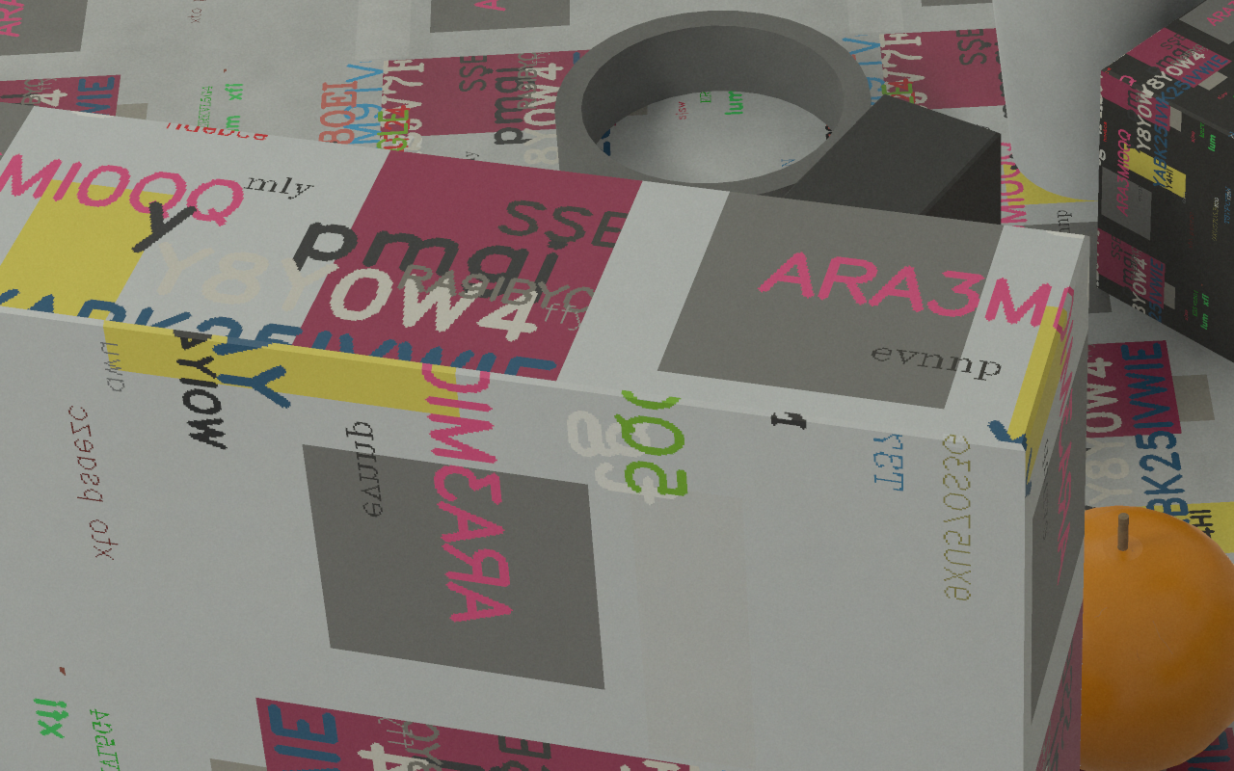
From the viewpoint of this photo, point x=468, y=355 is 72.7 cm away.
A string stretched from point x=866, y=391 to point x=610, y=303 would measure 5.0 cm.
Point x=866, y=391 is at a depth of 71.4 cm.
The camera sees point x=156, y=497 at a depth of 76.4 cm.
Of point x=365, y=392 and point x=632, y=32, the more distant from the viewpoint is point x=632, y=32.
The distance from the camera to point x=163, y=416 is 75.1 cm.
